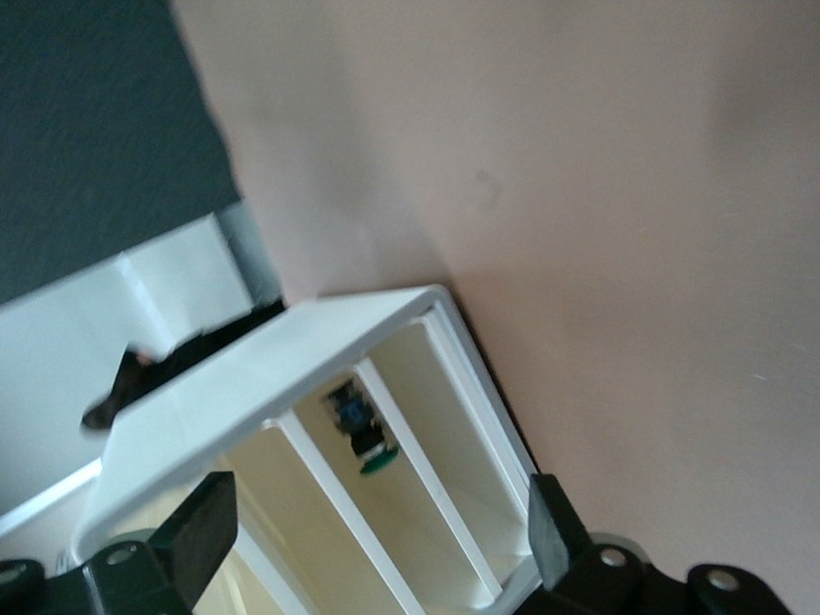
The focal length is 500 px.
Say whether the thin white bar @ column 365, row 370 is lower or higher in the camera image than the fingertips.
Higher
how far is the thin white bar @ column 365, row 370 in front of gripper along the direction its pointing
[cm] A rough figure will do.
20 cm
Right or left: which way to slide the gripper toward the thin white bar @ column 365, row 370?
Left
